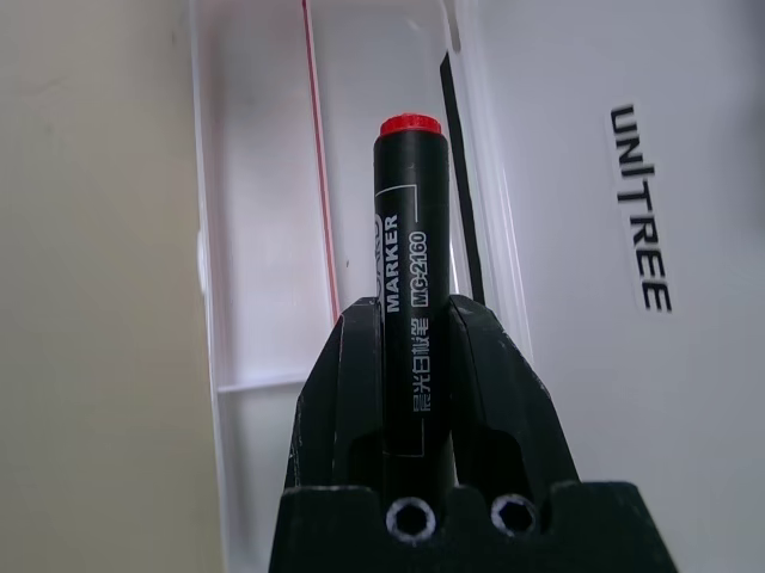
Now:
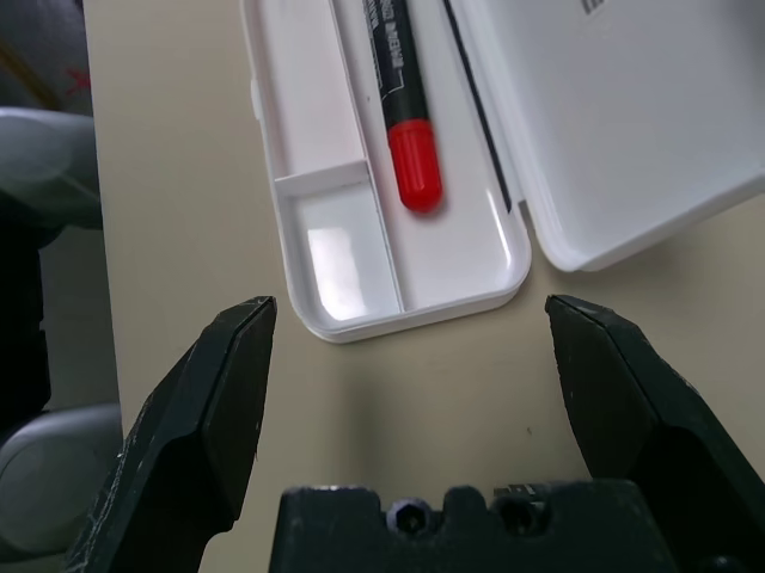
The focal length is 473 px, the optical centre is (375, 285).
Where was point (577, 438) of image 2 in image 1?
on the gripper
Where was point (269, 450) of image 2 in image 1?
out of view
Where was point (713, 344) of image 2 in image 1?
out of view
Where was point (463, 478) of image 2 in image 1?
out of view
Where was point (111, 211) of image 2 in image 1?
out of view
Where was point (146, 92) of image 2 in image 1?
out of view
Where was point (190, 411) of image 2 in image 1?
on the gripper
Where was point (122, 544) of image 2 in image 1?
on the gripper
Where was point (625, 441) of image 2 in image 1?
on the gripper
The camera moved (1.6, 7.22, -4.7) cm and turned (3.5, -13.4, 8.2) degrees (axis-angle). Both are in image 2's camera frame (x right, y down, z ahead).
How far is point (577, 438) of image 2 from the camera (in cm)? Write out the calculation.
Match in image 1: it moves with the camera, so can't triangulate
Depth by eye ≈ 10.3 cm
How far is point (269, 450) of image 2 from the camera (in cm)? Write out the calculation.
Match in image 1: out of view, so can't triangulate
Depth by eye ≈ 16.4 cm
